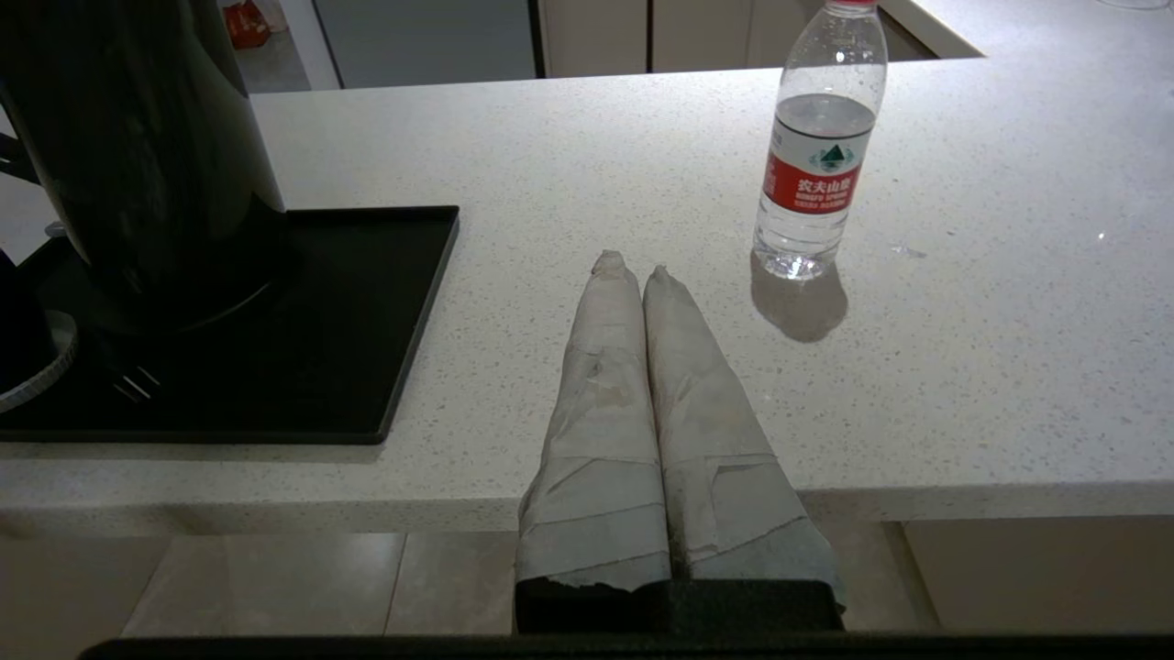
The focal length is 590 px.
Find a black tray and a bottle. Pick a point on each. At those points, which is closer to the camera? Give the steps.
Black tray: at (287, 374), depth ≈ 39.3 cm
Bottle: at (837, 60), depth ≈ 33.3 cm
Depths: 33.3 < 39.3
Closer: bottle
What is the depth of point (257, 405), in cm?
37.7
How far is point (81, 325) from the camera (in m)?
0.435
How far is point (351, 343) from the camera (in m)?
0.410
